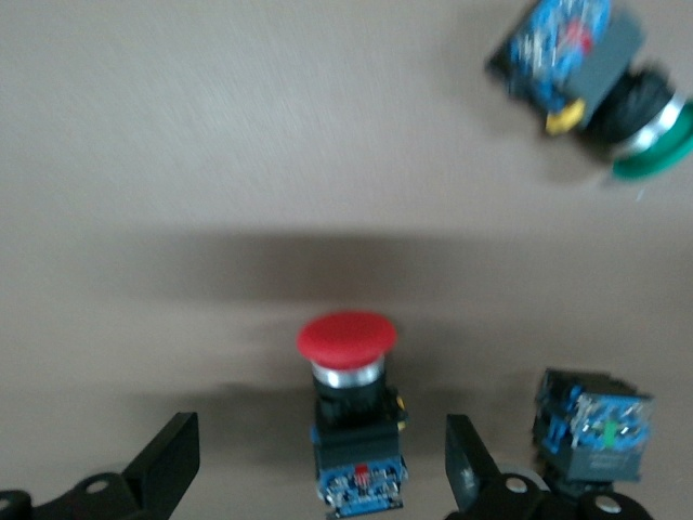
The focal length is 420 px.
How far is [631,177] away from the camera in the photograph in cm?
16.5

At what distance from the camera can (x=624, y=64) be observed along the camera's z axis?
5.74 inches

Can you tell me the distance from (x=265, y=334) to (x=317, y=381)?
3.2 cm

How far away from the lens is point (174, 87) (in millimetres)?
154

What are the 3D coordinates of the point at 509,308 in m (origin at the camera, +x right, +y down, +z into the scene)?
(0.071, 0.019, 0.187)

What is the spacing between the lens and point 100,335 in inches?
6.63

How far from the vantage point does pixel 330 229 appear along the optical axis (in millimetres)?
171

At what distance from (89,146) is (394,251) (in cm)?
12.4

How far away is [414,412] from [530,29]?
0.521ft

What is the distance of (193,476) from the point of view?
0.15 m

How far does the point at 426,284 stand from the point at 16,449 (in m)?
0.18

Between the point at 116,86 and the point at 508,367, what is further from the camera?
the point at 508,367

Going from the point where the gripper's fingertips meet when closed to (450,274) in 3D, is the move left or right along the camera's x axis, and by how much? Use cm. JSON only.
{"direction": "right", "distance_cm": 5.4}

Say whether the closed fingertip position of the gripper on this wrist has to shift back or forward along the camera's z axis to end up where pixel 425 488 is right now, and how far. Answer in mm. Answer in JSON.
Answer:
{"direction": "forward", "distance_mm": 34}

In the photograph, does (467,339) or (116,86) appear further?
(467,339)

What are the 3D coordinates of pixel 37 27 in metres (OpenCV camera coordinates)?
(-0.110, -0.083, 0.146)

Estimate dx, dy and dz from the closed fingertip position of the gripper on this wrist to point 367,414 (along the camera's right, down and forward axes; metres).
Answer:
(0.017, -0.004, -0.002)

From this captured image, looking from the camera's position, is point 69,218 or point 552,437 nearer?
point 69,218

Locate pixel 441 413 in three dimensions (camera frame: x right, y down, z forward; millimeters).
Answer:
(42, 68, 192)

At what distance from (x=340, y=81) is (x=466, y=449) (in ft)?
0.45

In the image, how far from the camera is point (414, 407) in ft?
0.62

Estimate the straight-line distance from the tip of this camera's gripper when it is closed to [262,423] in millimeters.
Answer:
35

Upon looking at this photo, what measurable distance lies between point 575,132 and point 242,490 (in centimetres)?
21.3

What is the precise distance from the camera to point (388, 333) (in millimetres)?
163

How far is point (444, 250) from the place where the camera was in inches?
7.02
